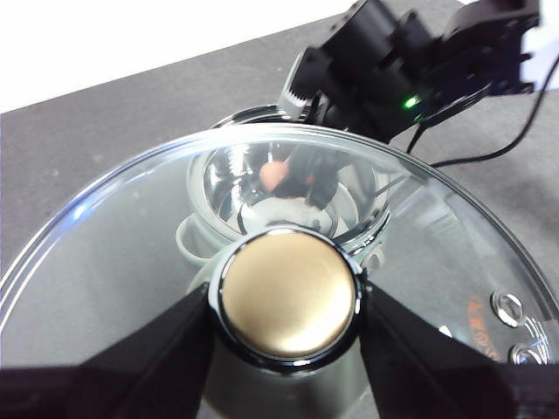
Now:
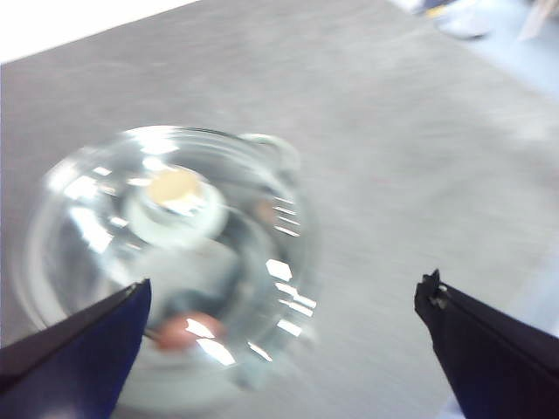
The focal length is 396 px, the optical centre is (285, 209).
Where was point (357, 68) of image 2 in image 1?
hidden
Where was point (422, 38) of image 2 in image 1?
hidden
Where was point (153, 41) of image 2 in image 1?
[276, 52]
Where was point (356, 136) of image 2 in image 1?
[444, 131]
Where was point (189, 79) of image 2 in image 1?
hidden
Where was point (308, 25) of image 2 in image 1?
hidden
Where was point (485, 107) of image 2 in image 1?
out of view
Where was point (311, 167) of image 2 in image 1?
hidden
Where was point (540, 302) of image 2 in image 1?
out of view
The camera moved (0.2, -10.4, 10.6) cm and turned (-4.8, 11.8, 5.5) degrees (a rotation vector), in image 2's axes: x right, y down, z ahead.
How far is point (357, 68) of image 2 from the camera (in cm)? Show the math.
Match in image 1: hidden, so can't triangulate
Estimated depth ≈ 74.2 cm
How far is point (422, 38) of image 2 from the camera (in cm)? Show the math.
Match in image 1: hidden, so can't triangulate
Estimated depth ≈ 82.7 cm
